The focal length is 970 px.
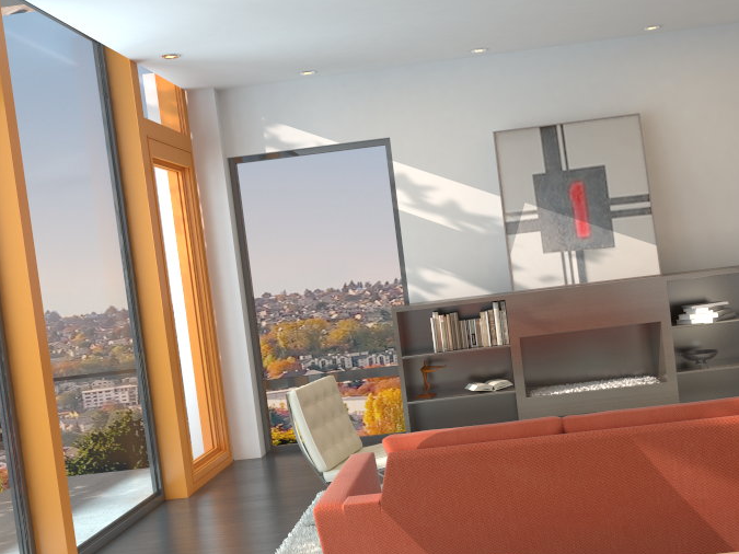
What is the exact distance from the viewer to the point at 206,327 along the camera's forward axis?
8183 millimetres

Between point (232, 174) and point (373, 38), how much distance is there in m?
1.97

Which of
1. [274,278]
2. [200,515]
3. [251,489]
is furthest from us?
[274,278]

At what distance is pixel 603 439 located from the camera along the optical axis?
333 centimetres

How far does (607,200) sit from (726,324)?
4.68 ft

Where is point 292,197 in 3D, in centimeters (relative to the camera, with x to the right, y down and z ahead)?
(-65, -68, 846)

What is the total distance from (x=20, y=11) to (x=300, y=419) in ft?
9.47

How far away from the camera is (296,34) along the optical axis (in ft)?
22.4

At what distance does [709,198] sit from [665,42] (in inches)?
53.1

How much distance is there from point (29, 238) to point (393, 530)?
2740 mm

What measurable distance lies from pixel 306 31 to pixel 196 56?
905 mm

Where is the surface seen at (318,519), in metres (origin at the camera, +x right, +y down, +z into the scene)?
(-0.19, 0.88, 3.50)

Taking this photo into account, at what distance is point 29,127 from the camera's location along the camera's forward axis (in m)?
5.79

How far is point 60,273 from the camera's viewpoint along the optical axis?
5942mm

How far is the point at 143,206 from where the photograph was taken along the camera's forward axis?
278 inches

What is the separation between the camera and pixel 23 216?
16.9ft

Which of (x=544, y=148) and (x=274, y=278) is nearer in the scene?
(x=544, y=148)

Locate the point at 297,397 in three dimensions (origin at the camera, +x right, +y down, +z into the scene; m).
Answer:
(-0.41, 0.70, 5.61)

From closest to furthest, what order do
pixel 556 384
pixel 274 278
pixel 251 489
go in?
pixel 251 489 → pixel 556 384 → pixel 274 278

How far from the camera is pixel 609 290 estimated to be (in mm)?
7408

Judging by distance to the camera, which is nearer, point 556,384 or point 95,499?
point 95,499

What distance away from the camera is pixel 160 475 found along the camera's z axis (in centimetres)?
703

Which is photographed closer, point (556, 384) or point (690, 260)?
point (556, 384)
